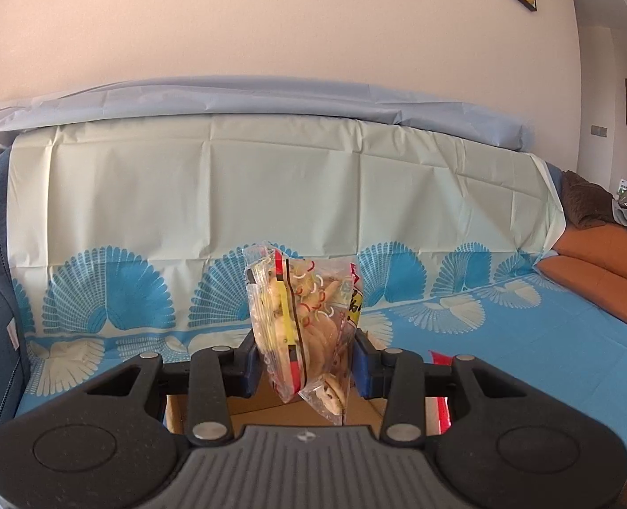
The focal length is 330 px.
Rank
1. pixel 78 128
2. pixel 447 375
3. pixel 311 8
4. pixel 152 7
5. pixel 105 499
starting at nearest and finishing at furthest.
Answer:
pixel 105 499 < pixel 447 375 < pixel 78 128 < pixel 152 7 < pixel 311 8

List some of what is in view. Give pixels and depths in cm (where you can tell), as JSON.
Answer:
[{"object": "clear cookie bag", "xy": [305, 323]}, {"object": "blue fan-patterned bed cover", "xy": [540, 336], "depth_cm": 65.0}, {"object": "open cardboard box", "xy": [274, 407], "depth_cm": 42.5}]

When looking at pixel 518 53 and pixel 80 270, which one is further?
pixel 518 53

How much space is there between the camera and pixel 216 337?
59.3cm

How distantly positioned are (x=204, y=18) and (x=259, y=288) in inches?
30.03

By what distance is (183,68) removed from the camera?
60.8cm

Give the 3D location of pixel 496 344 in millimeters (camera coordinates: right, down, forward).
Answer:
(406, 200, 630)

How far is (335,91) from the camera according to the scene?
724 millimetres

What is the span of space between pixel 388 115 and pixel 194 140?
1.481 ft

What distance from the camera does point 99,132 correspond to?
1.541 ft

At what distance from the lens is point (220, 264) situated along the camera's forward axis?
23.13 inches

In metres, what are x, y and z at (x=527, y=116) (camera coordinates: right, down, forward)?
(0.896, -0.577, 1.073)

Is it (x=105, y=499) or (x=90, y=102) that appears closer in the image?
(x=105, y=499)

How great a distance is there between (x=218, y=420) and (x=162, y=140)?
0.57 meters

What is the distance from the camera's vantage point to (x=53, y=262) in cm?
44.2

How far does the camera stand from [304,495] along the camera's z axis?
42 mm

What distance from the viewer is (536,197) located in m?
1.01

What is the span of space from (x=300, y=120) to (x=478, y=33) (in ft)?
2.82
